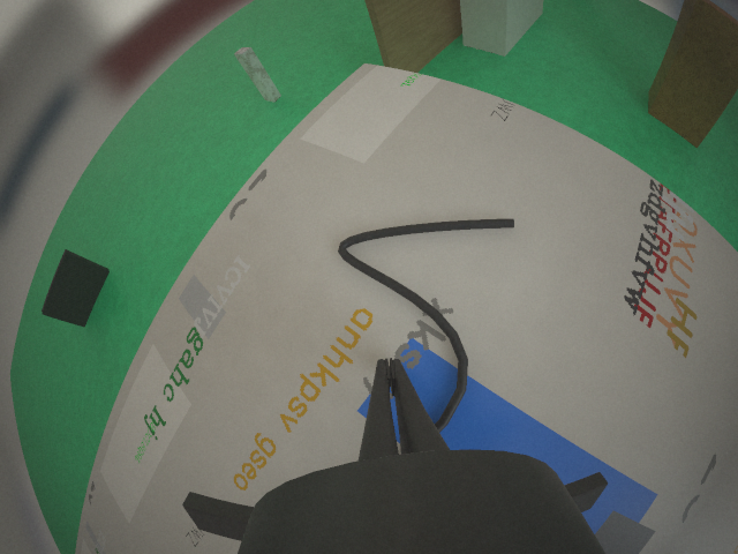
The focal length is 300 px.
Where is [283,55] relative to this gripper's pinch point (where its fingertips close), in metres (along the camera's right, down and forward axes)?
(-0.625, -1.627, 1.499)

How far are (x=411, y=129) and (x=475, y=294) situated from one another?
12.5 cm

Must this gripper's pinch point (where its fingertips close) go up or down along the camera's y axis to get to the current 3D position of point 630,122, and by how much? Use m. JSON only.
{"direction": "up", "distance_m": 0.765}

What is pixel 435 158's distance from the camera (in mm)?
178

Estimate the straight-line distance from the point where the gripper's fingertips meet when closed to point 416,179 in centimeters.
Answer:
11.3

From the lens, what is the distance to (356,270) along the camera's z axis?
0.167 meters

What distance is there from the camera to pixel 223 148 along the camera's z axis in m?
1.400

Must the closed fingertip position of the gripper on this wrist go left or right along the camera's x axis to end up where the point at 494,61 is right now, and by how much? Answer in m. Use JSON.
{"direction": "right", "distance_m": 0.635}

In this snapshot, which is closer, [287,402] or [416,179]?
[287,402]

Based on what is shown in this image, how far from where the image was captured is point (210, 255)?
20.1 cm

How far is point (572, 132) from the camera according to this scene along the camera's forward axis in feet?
0.524

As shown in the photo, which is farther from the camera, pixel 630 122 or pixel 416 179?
pixel 630 122

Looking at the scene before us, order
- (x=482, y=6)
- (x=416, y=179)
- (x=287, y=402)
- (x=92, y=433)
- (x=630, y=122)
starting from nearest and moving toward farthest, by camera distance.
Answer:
(x=287, y=402), (x=416, y=179), (x=630, y=122), (x=482, y=6), (x=92, y=433)

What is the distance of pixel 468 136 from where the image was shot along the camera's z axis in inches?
7.00

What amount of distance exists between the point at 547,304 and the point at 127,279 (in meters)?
1.894

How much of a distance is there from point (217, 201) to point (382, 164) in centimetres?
133.0

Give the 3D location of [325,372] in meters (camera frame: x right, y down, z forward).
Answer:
(-0.023, 0.051, 0.152)

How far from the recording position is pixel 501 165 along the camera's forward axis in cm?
16.5

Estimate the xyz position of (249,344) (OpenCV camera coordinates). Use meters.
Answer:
(-0.074, 0.042, 0.169)

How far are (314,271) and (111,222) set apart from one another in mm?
2412

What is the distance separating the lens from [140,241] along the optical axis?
137.1 cm

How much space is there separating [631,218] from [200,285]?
0.987 feet

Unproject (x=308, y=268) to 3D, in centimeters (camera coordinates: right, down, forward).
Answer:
(-3.6, -0.5, 17.5)

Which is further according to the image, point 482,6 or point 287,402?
point 482,6

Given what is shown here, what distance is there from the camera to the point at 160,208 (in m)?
1.403

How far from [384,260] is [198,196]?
1.510m

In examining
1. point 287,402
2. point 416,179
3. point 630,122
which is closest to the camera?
point 287,402
